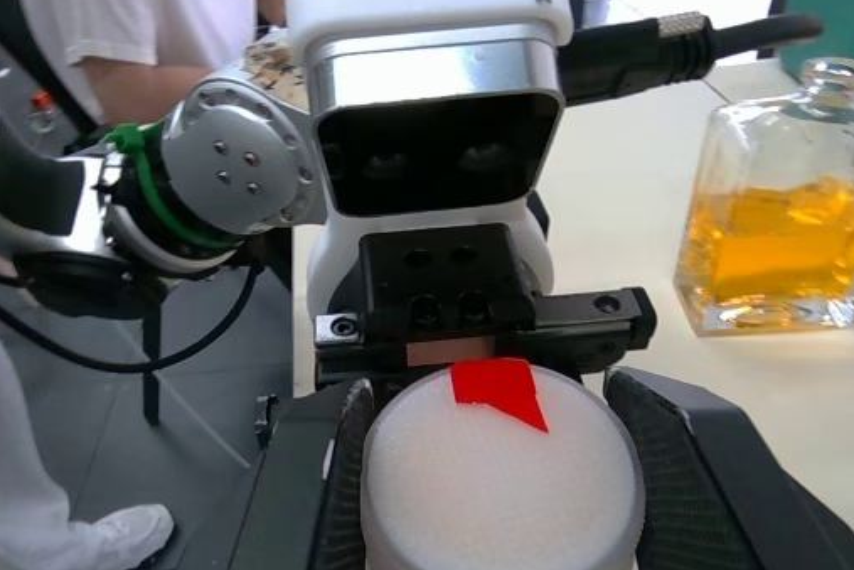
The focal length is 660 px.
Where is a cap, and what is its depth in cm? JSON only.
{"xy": [499, 489], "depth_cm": 8.4}
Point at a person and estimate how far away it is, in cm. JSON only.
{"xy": [142, 17], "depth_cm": 83.2}
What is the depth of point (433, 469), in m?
0.086
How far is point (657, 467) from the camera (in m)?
0.083
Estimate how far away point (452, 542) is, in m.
0.079
